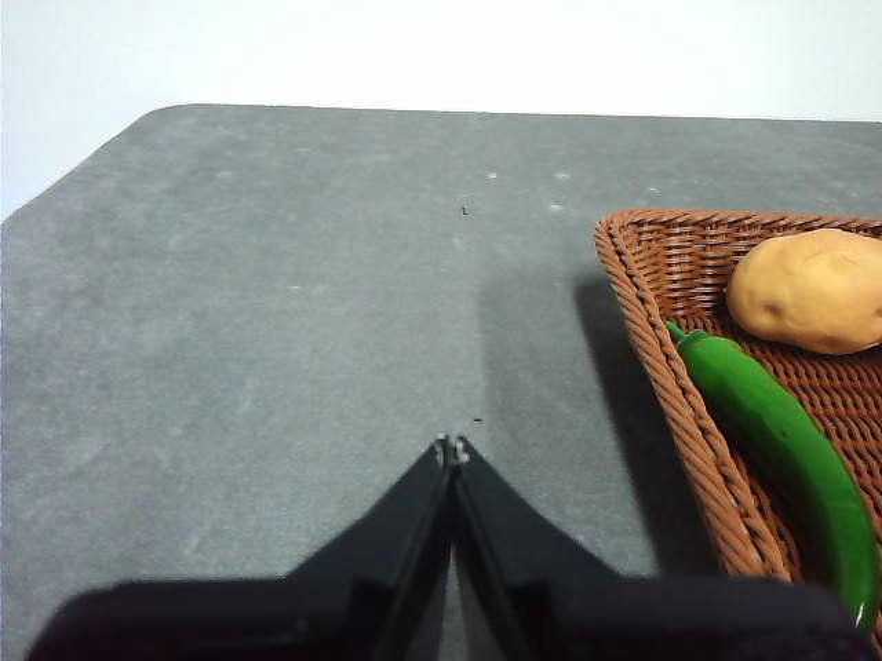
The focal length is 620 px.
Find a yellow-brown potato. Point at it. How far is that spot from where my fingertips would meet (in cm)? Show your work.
Where the fingertips would meet: at (450, 457), depth ≈ 13.3 cm
Yellow-brown potato: at (804, 289), depth ≈ 30.7 cm
Ahead = object depth - fingertip depth = 30.7 - 13.3 = 17.4 cm
Right of the fingertips ≈ 17.2 cm
Down from the fingertips ≈ -4.7 cm
Straight-line distance = √(ahead² + right² + down²) = √(17.4² + 17.2² + (-4.7)²) = 24.9 cm
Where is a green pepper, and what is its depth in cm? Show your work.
Location: (788, 448)
Opposite edges: (765, 477), (826, 437)
Size in the image = √((826 - 765)² + (477 - 437)²) = 73 px
Physical size ≈ 2.7 cm
Depth = focal length · physical size / size in the image = 620 · 2.7 / 73 = 22.9 cm
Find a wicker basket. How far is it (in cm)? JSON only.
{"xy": [669, 260], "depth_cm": 36.7}
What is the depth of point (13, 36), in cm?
64.8
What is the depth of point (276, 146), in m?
0.605
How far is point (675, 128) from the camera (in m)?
0.696
